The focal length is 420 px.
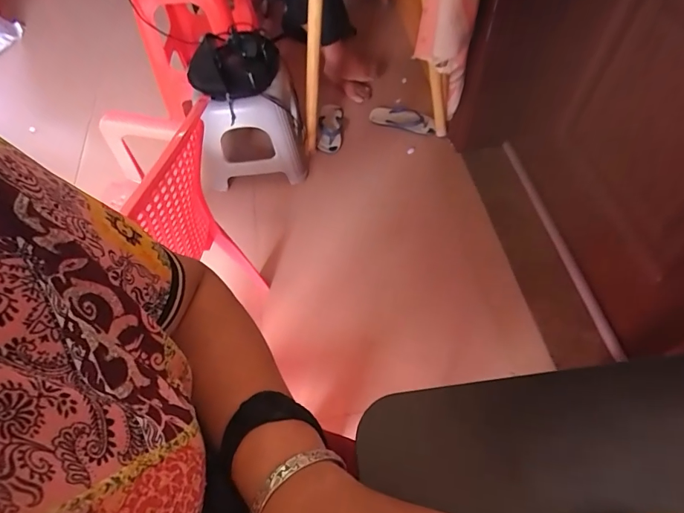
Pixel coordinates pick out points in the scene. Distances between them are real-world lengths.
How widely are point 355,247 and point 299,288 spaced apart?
291mm

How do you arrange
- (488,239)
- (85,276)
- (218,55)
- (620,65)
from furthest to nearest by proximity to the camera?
(488,239) > (218,55) > (620,65) > (85,276)

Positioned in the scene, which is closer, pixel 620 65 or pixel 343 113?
pixel 620 65

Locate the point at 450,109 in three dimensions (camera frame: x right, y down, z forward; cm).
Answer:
(32.7, -44.1, 124.8)

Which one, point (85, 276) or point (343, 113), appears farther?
point (343, 113)

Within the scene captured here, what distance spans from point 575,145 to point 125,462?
139.8 cm

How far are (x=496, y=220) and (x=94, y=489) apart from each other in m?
1.448

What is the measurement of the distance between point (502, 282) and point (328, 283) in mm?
593

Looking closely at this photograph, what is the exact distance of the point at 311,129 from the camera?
1396mm

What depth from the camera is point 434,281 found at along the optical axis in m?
1.492

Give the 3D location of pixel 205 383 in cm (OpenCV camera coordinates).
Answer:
(-9.3, 8.6, 28.3)

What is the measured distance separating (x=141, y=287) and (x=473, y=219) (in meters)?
1.339

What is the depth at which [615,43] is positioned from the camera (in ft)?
2.871

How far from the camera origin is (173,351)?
0.261 m

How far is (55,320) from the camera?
0.617 feet

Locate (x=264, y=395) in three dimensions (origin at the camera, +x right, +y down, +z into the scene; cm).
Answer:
(-4.8, 8.6, 25.7)

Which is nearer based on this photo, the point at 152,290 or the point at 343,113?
the point at 152,290

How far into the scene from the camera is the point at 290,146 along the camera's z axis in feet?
4.158

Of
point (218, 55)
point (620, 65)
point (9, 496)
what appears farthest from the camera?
point (218, 55)

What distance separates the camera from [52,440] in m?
0.169

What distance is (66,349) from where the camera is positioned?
0.190 m

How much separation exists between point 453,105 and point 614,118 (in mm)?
422

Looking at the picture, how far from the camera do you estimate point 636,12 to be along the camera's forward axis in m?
0.767
